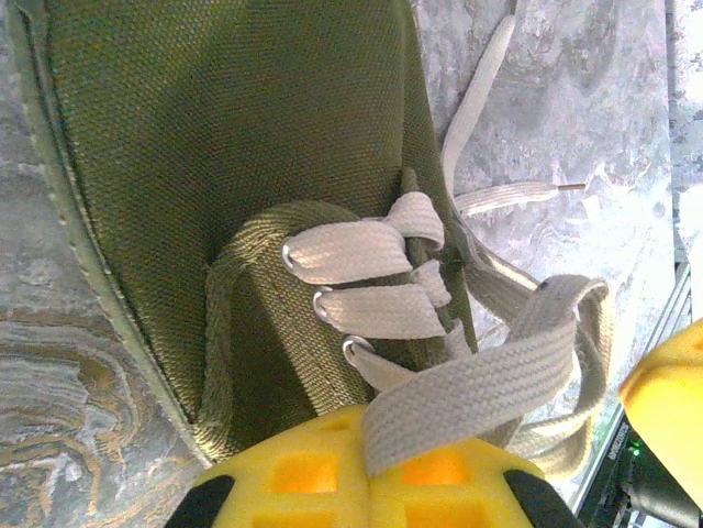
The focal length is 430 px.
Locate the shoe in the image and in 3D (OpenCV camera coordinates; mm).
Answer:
(220, 143), at (-29, -26, 91)

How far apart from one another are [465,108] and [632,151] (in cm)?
25.5

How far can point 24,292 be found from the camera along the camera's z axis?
0.092 metres

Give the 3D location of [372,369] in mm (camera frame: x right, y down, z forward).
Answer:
(3, 21, 89)

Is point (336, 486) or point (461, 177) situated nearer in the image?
point (336, 486)

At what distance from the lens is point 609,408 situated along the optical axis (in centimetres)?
38.2

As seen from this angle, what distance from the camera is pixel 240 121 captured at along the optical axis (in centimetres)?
9.3

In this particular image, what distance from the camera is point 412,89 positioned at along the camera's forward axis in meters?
0.116

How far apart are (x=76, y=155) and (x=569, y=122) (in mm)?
286

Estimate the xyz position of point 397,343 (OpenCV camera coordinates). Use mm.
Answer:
(8, 17, 90)

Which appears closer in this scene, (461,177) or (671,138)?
(461,177)

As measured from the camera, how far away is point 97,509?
105mm

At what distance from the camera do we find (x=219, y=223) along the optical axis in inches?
3.58

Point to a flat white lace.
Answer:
(483,380)

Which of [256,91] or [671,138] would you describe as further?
[671,138]

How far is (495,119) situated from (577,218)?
0.123 meters

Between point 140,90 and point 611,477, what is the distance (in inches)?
18.29

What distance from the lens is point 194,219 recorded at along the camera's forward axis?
88 mm

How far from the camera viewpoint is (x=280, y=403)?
3.82 inches
